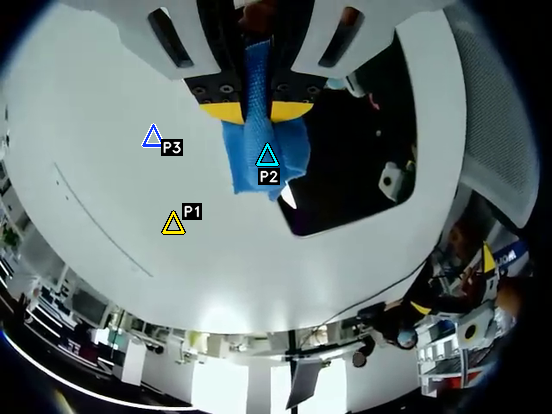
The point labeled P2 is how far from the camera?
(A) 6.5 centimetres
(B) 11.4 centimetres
B

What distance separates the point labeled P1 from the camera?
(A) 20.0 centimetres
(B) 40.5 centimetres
A

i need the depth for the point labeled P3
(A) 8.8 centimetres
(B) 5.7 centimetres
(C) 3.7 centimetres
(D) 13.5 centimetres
D

